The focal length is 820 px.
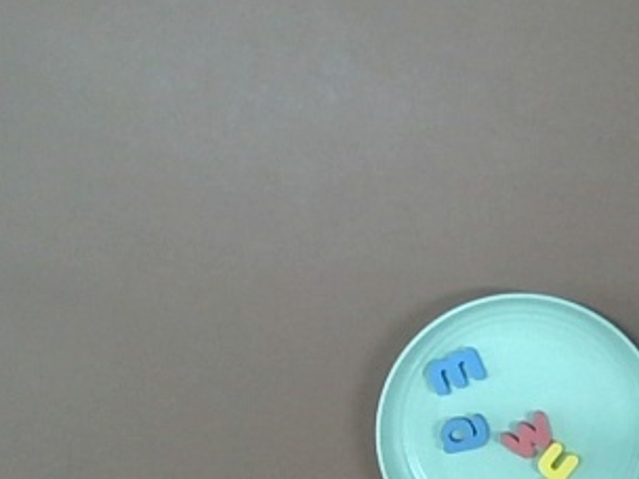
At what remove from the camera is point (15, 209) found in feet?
2.09

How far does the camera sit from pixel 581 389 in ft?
1.78

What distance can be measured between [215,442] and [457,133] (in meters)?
0.29

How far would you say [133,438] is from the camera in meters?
0.63

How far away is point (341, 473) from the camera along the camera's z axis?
0.59 meters

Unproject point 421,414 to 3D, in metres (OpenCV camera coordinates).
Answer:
(0.073, 0.125, 0.569)

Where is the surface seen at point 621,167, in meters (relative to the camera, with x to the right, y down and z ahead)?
(0.204, -0.050, 0.536)

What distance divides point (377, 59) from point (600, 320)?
0.23m

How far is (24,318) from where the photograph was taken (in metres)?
0.64

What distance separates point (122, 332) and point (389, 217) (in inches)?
8.49

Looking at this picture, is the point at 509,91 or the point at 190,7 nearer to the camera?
the point at 509,91

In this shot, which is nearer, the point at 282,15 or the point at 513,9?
the point at 513,9

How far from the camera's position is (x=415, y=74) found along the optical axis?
0.57 meters

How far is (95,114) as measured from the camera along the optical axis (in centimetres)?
61.9

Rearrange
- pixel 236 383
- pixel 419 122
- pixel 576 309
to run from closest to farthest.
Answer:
pixel 576 309
pixel 419 122
pixel 236 383

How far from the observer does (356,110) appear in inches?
22.68

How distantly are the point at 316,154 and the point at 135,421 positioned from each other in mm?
240

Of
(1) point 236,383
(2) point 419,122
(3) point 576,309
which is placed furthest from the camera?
(1) point 236,383

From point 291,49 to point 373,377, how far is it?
235mm

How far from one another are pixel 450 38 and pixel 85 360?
0.35 m

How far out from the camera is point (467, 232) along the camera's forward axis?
0.56 m

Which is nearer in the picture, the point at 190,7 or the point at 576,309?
the point at 576,309

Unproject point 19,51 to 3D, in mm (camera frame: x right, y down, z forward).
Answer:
(-207, -131, 629)
